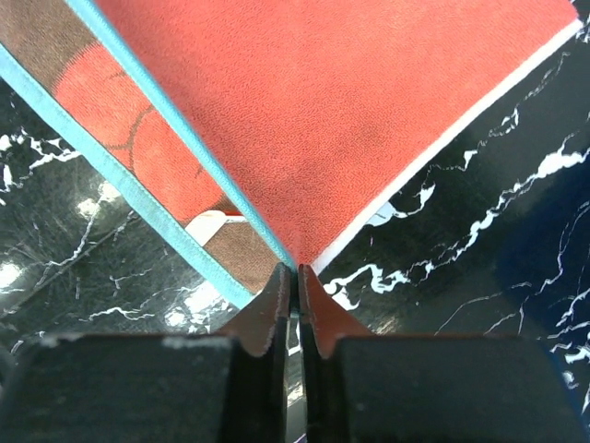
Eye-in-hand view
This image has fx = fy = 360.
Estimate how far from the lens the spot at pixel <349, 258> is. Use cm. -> 22.5
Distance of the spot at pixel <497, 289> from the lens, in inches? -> 8.8
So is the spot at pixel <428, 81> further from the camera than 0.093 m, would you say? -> Yes.
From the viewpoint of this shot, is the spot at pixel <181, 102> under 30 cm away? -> Yes.
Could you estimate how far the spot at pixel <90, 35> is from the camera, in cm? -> 21.7
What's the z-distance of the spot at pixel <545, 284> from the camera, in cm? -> 22.2
